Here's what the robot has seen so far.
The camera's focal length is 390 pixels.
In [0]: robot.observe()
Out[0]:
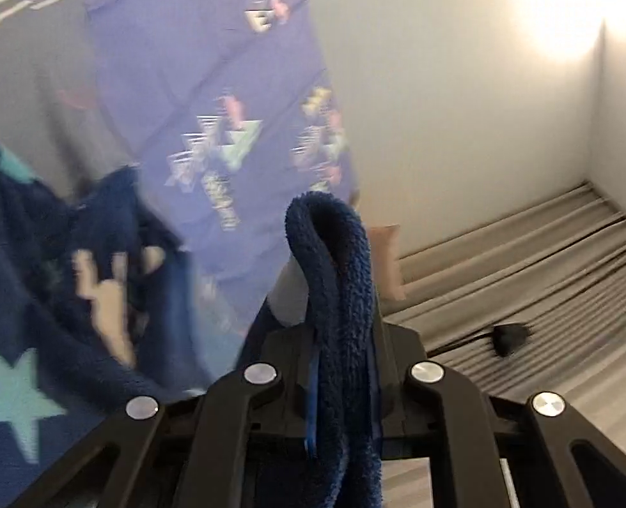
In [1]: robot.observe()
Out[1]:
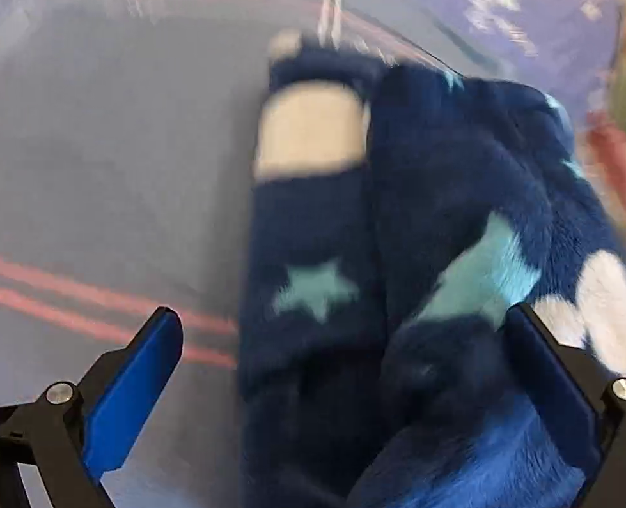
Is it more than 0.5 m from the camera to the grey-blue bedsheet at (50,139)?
No
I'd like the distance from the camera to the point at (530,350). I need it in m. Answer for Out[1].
About 0.09 m
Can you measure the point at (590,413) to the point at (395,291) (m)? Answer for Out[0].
About 1.00 m
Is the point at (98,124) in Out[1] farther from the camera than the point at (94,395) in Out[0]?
Yes
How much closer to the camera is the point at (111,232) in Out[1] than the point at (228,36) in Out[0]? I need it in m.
0.61 m
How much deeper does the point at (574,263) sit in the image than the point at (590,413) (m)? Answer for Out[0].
About 0.43 m
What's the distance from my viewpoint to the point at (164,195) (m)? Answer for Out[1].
About 0.19 m
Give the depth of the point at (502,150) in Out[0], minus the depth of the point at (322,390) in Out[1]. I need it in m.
1.51 m
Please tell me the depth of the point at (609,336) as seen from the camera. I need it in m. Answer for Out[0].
About 1.31 m
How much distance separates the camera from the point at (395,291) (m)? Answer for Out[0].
About 1.70 m
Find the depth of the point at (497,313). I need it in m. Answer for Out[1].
About 0.11 m
